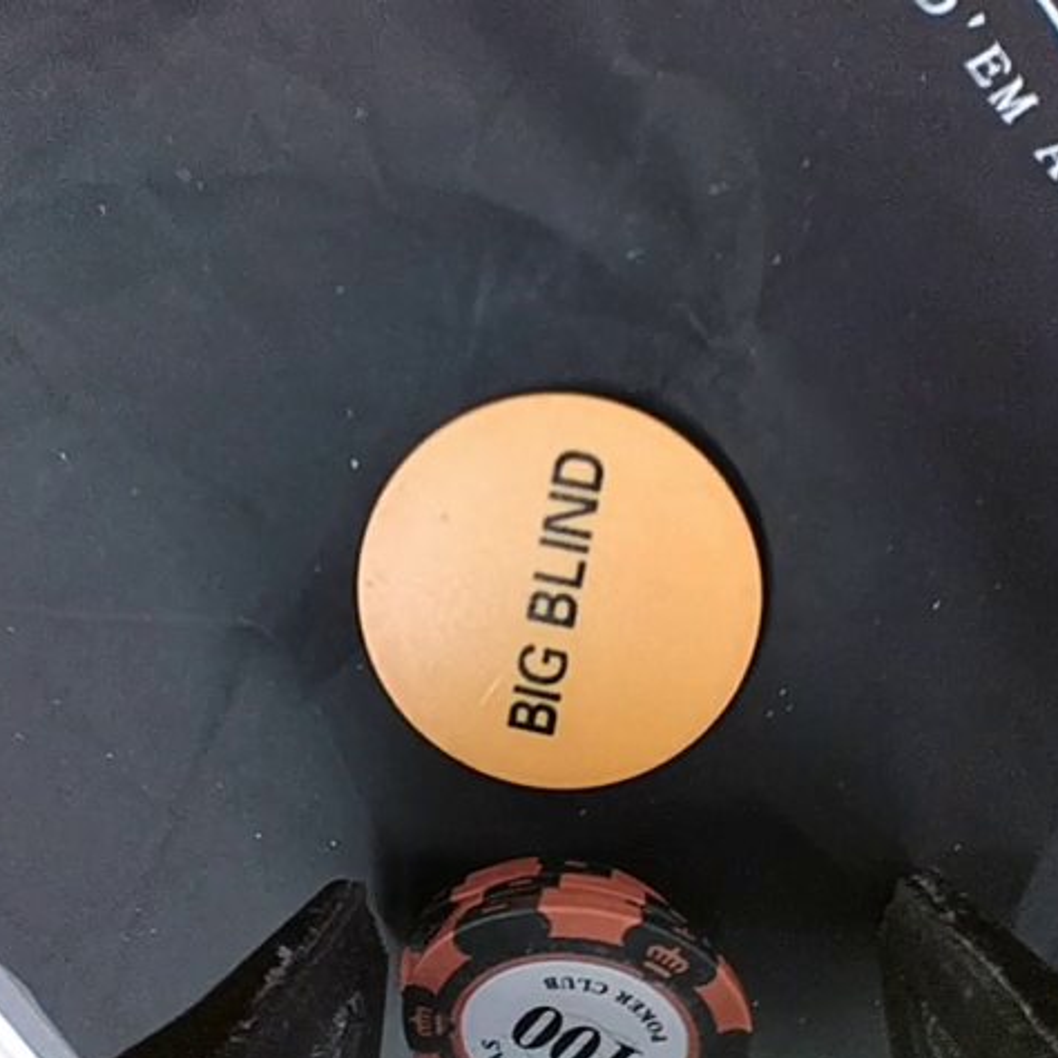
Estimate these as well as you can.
* **the orange disc width:** 0.048 metres
* **measured depth of the orange disc:** 0.088 metres
